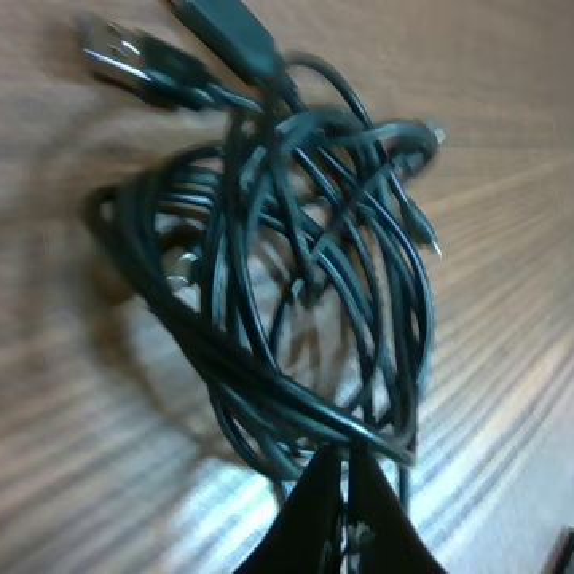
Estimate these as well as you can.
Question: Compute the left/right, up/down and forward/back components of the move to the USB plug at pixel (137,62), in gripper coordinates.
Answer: The gripper should go 4.8 cm to the left, 6.7 cm up and 5.9 cm forward.

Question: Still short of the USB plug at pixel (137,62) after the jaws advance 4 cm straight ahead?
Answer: yep

